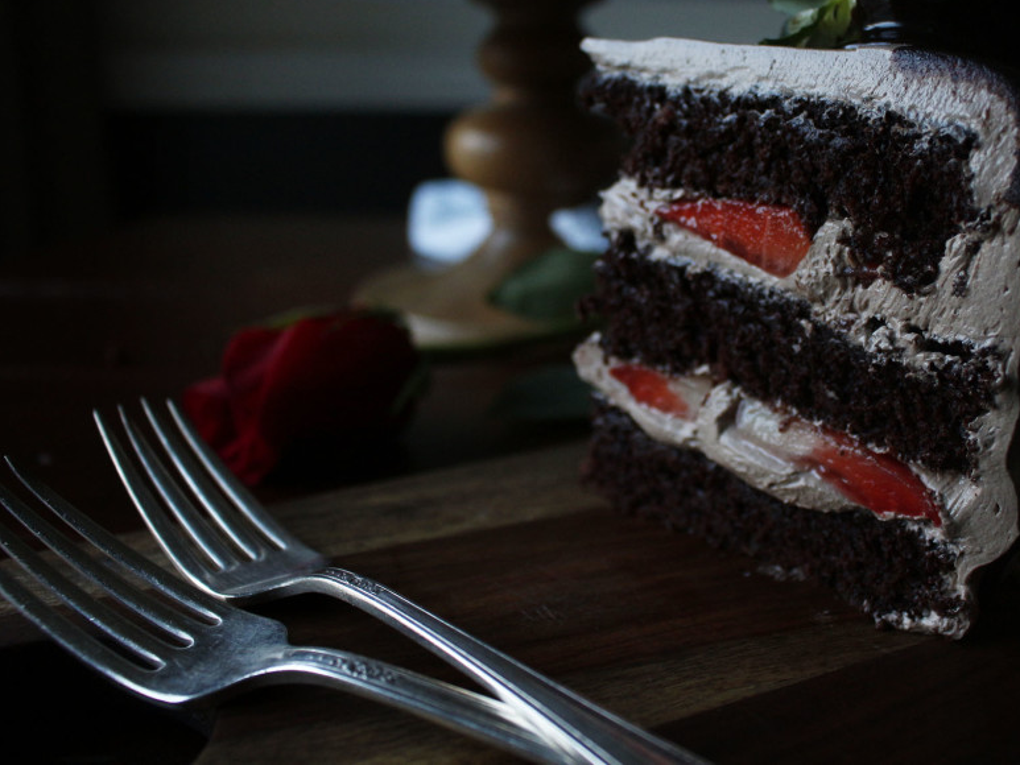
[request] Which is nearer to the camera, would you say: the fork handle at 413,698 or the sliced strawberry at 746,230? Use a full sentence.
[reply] Of the fork handle at 413,698 and the sliced strawberry at 746,230, the one in front from the camera's view is the fork handle.
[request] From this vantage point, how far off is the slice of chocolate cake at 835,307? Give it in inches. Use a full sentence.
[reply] The depth of the slice of chocolate cake at 835,307 is 12.8in.
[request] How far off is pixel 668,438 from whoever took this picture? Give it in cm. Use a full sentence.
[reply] Seen from the camera, pixel 668,438 lies at a depth of 36.3cm.
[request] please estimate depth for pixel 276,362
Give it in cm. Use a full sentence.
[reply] Pixel 276,362 lies at roughly 37.3cm from the camera.
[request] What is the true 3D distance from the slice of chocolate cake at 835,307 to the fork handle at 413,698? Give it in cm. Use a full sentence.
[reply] As the crow flies, the slice of chocolate cake at 835,307 to the fork handle at 413,698 is 11.7cm.
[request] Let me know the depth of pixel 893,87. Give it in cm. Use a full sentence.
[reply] From the lens, pixel 893,87 is about 30.7cm away.
